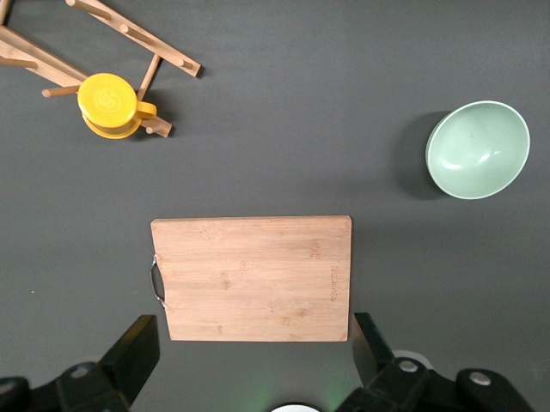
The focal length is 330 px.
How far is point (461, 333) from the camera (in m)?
0.600
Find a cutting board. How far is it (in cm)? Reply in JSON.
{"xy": [266, 279], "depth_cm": 57.2}
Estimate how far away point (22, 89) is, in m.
0.514
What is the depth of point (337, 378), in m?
0.644
